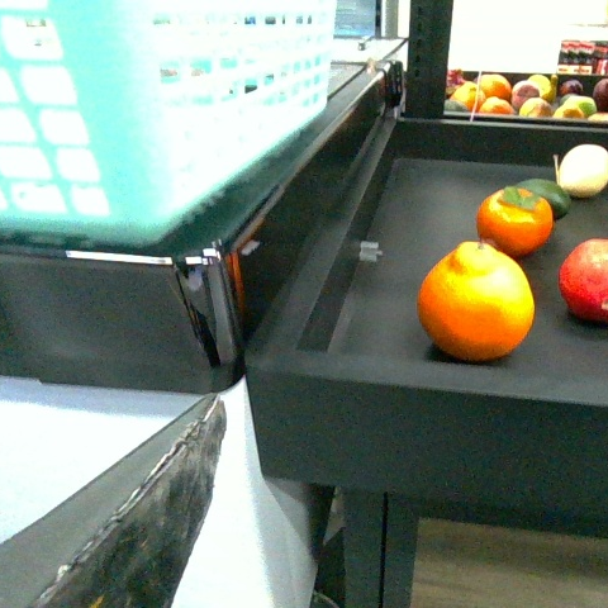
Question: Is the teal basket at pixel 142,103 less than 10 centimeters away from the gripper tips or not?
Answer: no

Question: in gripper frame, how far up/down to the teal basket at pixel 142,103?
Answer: up by 4.3 centimeters

